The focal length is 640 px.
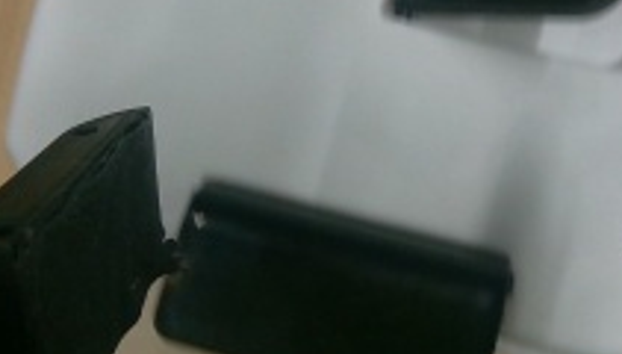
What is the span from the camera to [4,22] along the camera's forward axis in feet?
1.034

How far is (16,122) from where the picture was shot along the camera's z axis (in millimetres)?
310

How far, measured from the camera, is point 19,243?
6.8 cm

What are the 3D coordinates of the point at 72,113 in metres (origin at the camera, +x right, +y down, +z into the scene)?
(-0.111, -0.030, 0.303)

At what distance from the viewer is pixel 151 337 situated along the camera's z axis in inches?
11.86

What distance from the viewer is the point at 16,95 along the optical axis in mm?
312

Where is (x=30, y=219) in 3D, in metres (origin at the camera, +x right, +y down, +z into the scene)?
(-0.030, 0.004, 0.071)

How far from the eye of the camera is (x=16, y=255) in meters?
0.067

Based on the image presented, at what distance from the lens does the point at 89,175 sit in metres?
0.082

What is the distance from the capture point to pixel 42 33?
309 millimetres

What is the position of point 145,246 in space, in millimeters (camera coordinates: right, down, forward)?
(-25, 10, 100)

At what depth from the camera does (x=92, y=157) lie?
86mm
